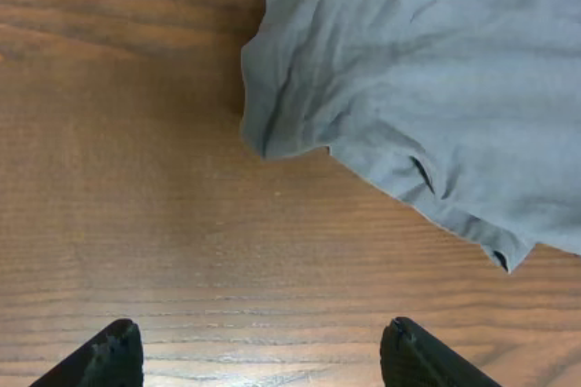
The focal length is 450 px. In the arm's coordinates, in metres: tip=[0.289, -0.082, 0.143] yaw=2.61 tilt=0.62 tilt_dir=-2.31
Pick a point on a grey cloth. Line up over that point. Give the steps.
Grey cloth: at (478, 59)
Where the gripper would land: (220, 287)
Gap right in the image ~ 0.152 m
Gap up in the image ~ 0.134 m
Image right, in the arm's axes = (cos(yaw), sin(yaw)) = (cos(2.61), sin(2.61)) = (-0.862, 0.507)
Image up, in the arm's axes = (-sin(yaw), cos(yaw)) = (-0.507, -0.862)
Move = gap right * image right + gap up * image up = 0.152 * (-0.862, 0.507) + 0.134 * (-0.507, -0.862) = (-0.199, -0.038) m
Goal = tip + move = (0.289, -0.082) + (-0.199, -0.038) = (0.090, -0.120) m
Length of the move = sqrt((-0.199)**2 + (-0.038)**2) = 0.203 m
Already lined up (within 0.02 m)? 0.203 >= 0.02, so no
